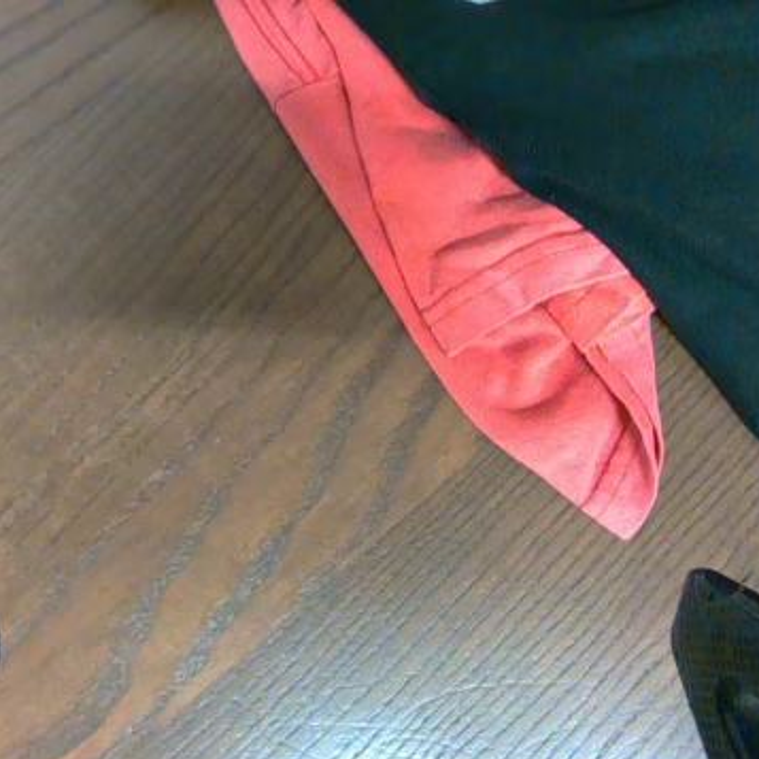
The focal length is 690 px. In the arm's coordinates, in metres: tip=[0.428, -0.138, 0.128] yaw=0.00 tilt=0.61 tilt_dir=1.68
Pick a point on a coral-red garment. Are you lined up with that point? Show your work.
Coral-red garment: pixel (517, 298)
Where the gripper would land if lowered straight down: (360, 557)
Gap right in the image ≈ 0.049 m
Gap up in the image ≈ 0.080 m
Image right, in the arm's axes = (cos(yaw), sin(yaw)) = (cos(0.00), sin(0.00)) = (1.000, 0.000)
Image up, in the arm's axes = (-sin(yaw), cos(yaw)) = (0.000, 1.000)
Move = gap right × image right + gap up × image up = 0.049 × (1.000, 0.000) + 0.080 × (0.000, 1.000) = (0.049, 0.080) m
Goal = tip + move = (0.428, -0.138) + (0.049, 0.080) = (0.477, -0.058) m
Distance to move = √(0.049² + 0.080²) = 0.094 m
Lined up (within 0.02 m)? 0.094 ≥ 0.02, so no
